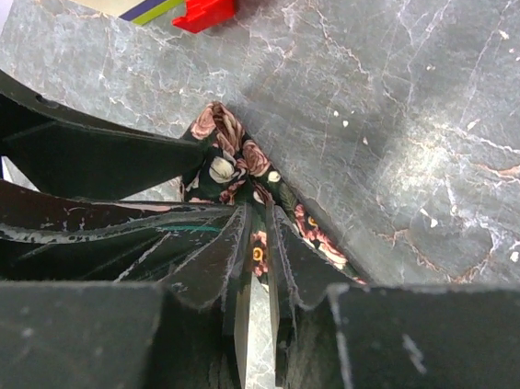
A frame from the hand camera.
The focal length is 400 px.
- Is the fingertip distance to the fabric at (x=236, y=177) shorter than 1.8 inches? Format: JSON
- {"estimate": false}
